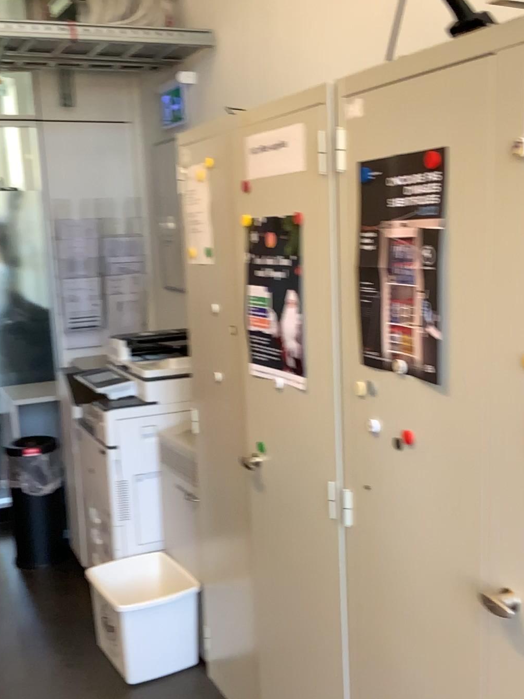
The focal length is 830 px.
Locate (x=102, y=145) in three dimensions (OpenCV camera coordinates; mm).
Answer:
(-874, -1114, 4592)

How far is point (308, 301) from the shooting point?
202cm

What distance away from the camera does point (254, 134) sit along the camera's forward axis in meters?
2.20

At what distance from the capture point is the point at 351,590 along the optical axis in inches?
77.5

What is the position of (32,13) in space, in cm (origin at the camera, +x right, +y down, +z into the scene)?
(-99, -144, 362)

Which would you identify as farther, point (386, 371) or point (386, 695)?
point (386, 695)

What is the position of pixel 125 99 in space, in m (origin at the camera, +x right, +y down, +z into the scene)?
(-0.75, -1.38, 4.64)

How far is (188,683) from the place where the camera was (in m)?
2.93

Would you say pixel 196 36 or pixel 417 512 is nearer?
pixel 417 512

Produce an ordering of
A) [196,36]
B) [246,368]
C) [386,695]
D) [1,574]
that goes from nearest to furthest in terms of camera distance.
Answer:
[386,695] < [246,368] < [196,36] < [1,574]

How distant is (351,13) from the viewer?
8.78 ft

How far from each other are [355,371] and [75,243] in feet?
9.89

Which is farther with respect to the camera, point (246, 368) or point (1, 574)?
point (1, 574)

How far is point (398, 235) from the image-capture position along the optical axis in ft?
5.40

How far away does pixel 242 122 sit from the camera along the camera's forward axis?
2257 mm

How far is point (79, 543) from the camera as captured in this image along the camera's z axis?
401cm

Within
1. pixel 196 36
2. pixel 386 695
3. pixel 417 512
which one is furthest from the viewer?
pixel 196 36

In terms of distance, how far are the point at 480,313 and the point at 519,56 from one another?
0.41 meters

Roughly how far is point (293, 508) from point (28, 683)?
4.62ft

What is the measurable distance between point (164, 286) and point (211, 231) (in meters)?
2.05

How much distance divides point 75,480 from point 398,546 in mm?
2563

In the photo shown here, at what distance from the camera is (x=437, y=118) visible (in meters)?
1.50

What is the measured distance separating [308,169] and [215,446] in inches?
43.9
